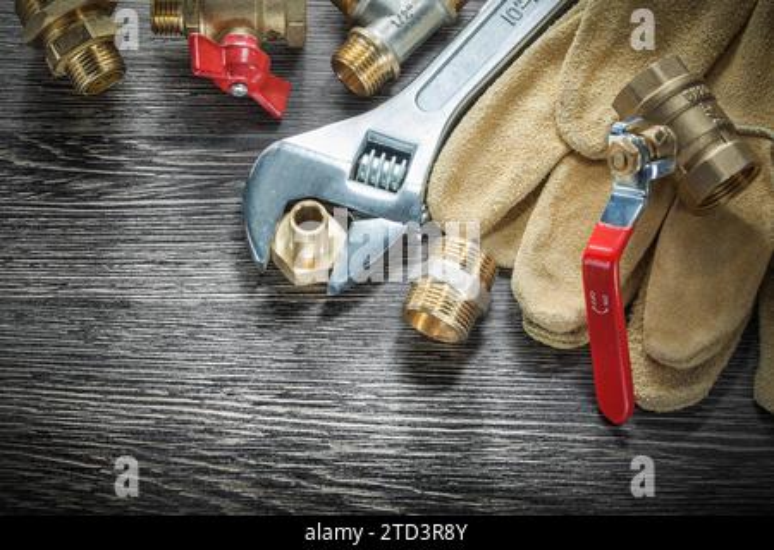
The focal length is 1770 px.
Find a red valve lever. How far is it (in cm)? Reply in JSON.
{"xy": [608, 322], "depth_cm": 64.4}
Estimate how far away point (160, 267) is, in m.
0.70
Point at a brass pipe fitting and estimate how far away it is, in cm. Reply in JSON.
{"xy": [692, 133], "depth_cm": 64.7}
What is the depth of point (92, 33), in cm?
70.7
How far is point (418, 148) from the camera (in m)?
0.70
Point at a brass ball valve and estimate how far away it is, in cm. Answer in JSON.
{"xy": [635, 164], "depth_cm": 64.3}
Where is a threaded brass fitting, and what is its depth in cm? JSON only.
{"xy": [451, 291], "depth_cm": 66.3}
